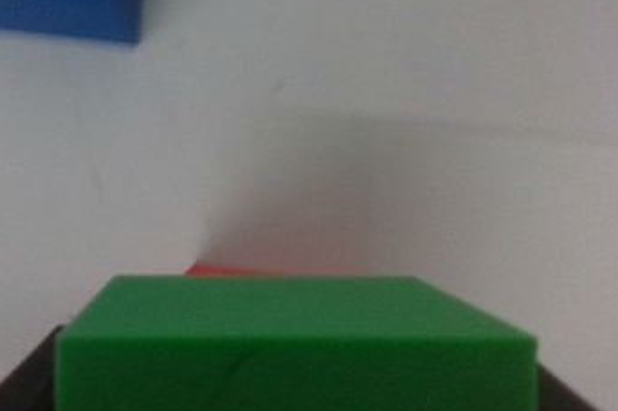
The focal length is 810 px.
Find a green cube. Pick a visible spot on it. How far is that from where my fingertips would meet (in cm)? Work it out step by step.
Where the fingertips would meet: at (263, 406), depth ~ 11.9 cm
Green cube: at (263, 390), depth ~ 8.7 cm
Forward = object depth - fingertip depth = 8.7 - 11.9 = -3.2 cm
Right of the fingertips ~ -0.2 cm
Down from the fingertips ~ -1.0 cm
Distance = sqrt(forward**2 + right**2 + down**2) = sqrt((-3.2)**2 + (-0.2)**2 + (-1.0)**2) = 3.4 cm
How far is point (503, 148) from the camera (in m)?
0.224
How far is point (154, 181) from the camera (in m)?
0.220
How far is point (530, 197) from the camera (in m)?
0.223
